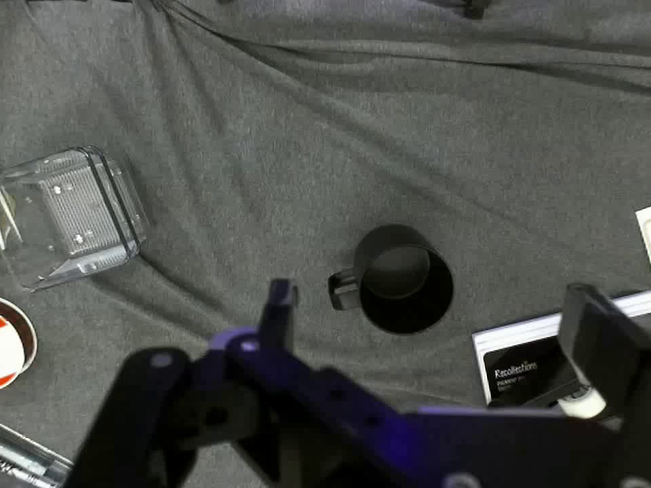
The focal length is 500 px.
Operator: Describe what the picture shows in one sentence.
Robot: A black mug sits on a wrinkled grey cloth, with a clear plastic container on the left, a black-and-white package on the right and dark gripper parts in the foreground.
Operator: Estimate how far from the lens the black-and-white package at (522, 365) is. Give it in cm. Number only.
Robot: 54.0
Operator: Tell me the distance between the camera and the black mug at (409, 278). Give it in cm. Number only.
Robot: 50.6
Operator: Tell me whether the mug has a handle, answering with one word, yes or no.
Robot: Yes
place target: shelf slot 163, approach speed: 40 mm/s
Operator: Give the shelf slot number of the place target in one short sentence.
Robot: The place target is shelf slot 163.
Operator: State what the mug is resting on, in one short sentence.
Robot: The mug is on a grey cloth.
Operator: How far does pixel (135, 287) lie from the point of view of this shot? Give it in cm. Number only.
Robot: 53.4
